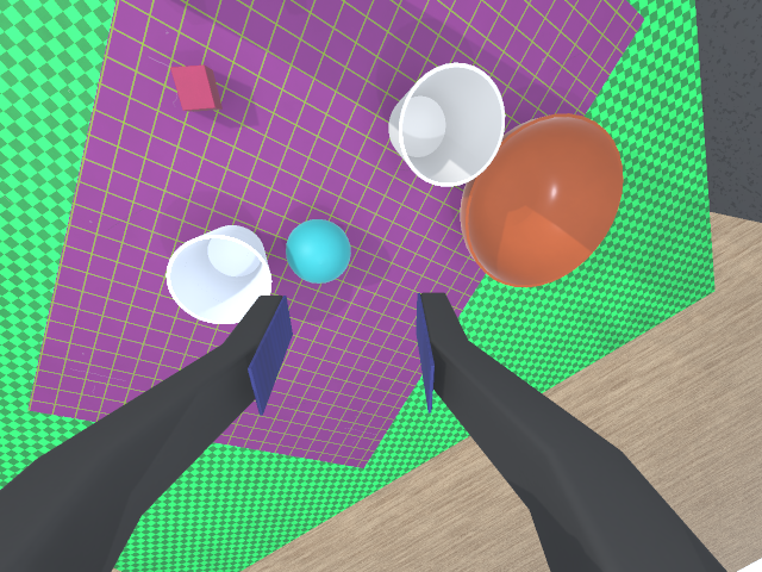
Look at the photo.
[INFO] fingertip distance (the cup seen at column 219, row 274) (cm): 31
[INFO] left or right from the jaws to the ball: left
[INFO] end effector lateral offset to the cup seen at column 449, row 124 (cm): 8 right
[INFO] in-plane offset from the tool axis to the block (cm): 14 left, then 7 up
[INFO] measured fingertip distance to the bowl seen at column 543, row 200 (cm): 39
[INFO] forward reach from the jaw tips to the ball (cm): 21
